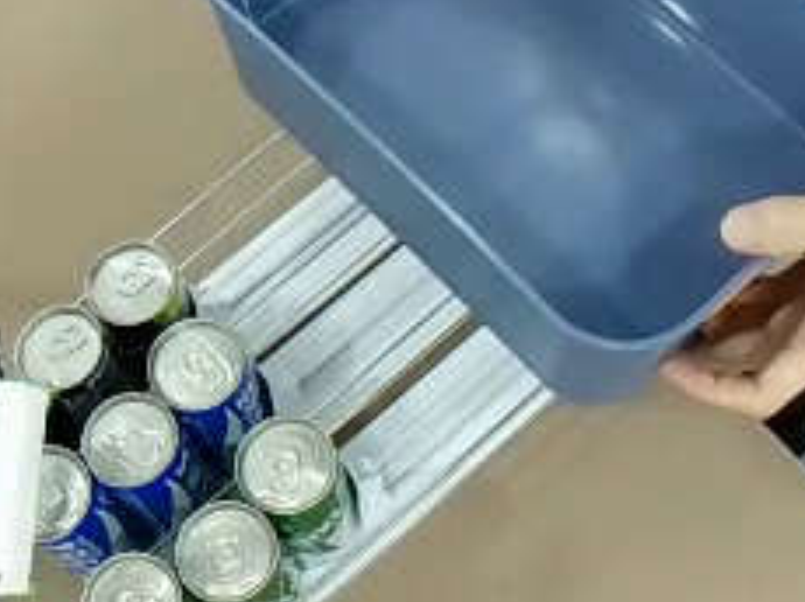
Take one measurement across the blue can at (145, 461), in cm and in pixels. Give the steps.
True size ~ 4.7 cm
Edges: (108, 489), (181, 435)
Apparent size = sqrt((181 - 108)**2 + (489 - 435)**2) = 91 px
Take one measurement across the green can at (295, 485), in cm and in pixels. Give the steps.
True size ~ 4.7 cm
Edges: (263, 513), (336, 452)
Apparent size = sqrt((336 - 263)**2 + (513 - 452)**2) = 95 px
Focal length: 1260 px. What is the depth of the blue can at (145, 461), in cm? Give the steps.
Distance from the camera = focal length * true size / apparent size = 1260 * 4.7 / 91 = 65.1 cm
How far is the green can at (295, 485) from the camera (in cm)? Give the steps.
Distance from the camera = focal length * true size / apparent size = 1260 * 4.7 / 95 = 62.3 cm
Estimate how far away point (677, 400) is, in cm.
74.1
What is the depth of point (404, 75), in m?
0.613
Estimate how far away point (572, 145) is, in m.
0.577
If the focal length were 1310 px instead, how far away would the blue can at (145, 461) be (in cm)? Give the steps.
Distance from the camera = focal length * true size / apparent size = 1310 * 4.7 / 91 = 67.7 cm
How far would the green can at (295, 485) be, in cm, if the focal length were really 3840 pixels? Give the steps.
Distance from the camera = focal length * true size / apparent size = 3840 * 4.7 / 95 = 190.0 cm
